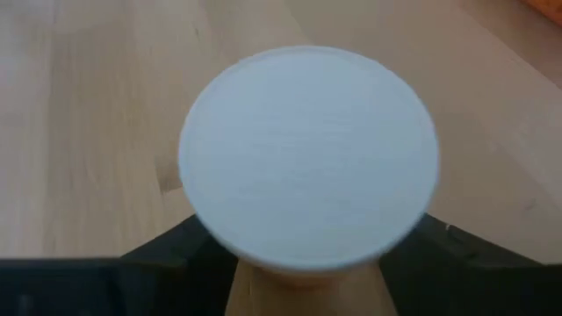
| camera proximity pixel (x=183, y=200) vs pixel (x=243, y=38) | Pixel (x=183, y=200). |
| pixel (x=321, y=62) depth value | 7.5 centimeters. |
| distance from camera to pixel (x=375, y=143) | 6.6 centimeters. |
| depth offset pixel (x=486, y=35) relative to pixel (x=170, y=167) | 2.8 centimeters. |
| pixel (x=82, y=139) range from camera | 13.5 centimeters. |
